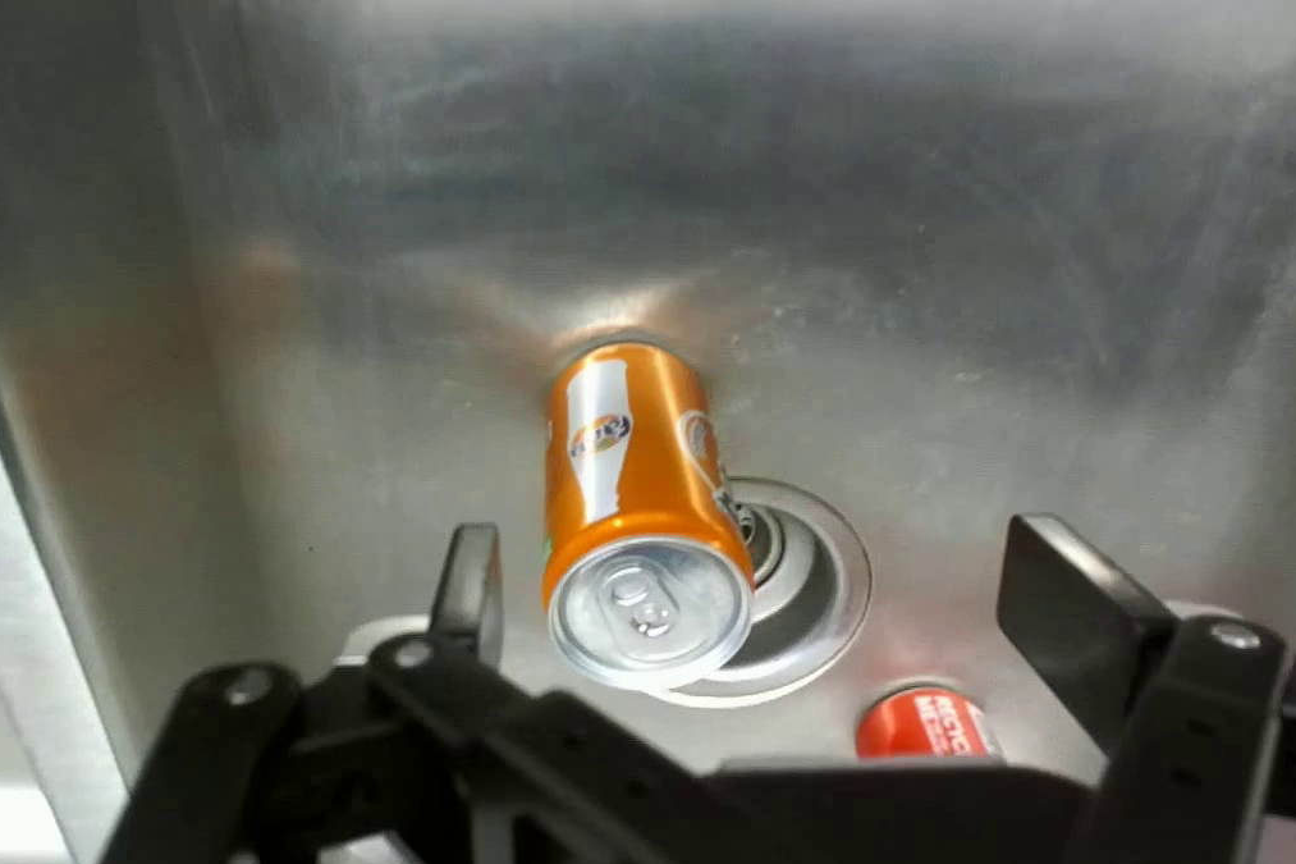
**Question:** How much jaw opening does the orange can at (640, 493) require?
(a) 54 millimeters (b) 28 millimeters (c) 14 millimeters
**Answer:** (a) 54 millimeters

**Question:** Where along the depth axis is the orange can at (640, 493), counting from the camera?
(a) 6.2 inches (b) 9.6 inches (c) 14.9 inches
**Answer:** (b) 9.6 inches

